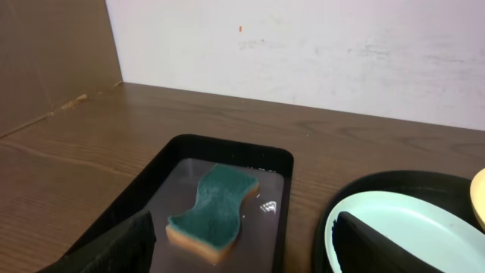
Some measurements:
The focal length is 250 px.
Q1. Horizontally, is the gripper to the left or right of the green sponge @ <202, 230> in the frame?
A: left B: right
A1. B

Q2. Should the green sponge @ <202, 230> go down or up in the frame in order to reach the black tray @ <189, 146>?
A: down B: up
A2. B

Q3. In what sideways direction, relative to this photo, does the black tray @ <189, 146> have to be moved to line up with the gripper?
A: left B: right
A3. B

Q4. Imagine the robot picked up the green sponge @ <202, 230> and placed it at the black tray @ <189, 146>. Would it have moved the object closer to the camera or farther from the camera?
A: closer B: farther
A4. B

